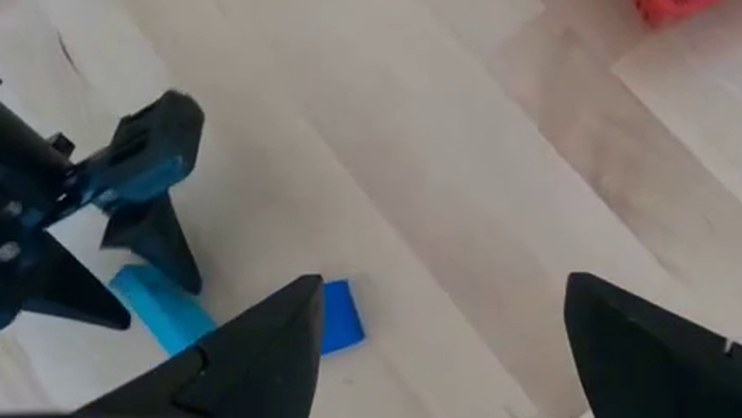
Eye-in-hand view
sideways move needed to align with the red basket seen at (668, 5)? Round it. 0.10 m right
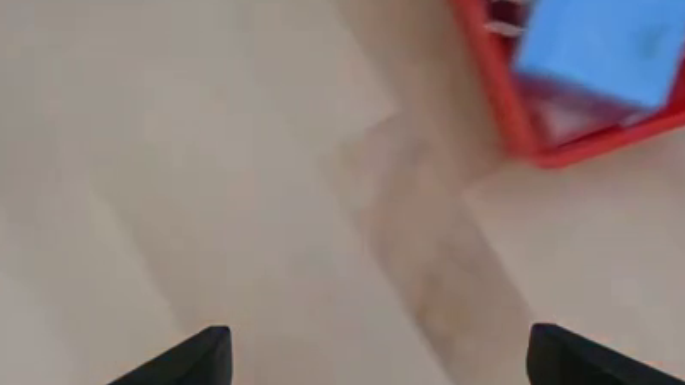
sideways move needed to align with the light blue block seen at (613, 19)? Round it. 0.09 m right
